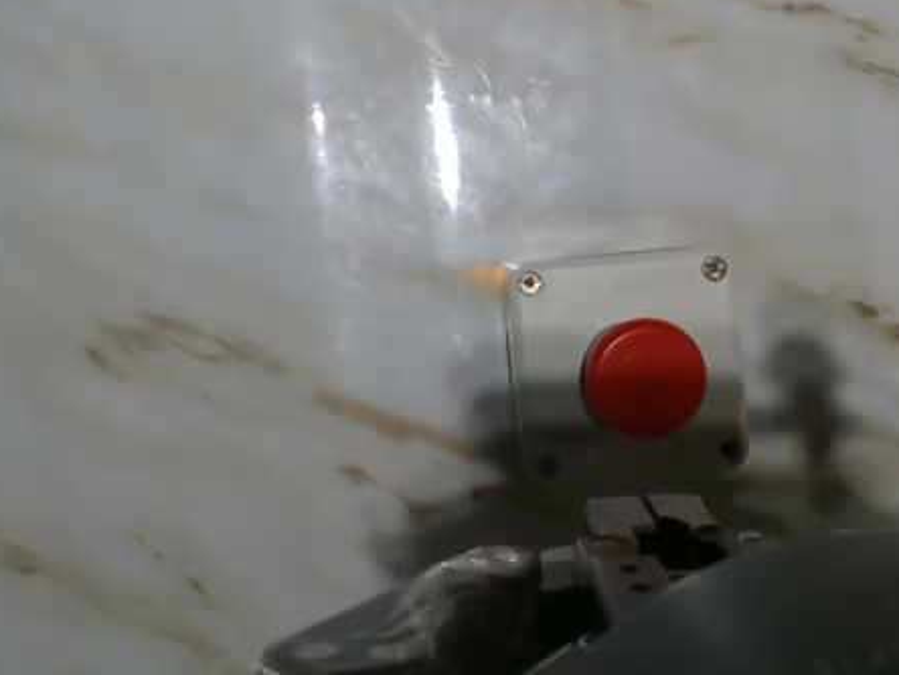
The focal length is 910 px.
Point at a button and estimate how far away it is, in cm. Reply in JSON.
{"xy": [644, 376], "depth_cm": 26.5}
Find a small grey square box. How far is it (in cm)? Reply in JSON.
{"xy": [547, 369], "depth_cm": 29.0}
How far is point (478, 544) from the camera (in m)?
0.362
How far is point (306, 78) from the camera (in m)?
0.349
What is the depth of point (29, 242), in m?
0.350
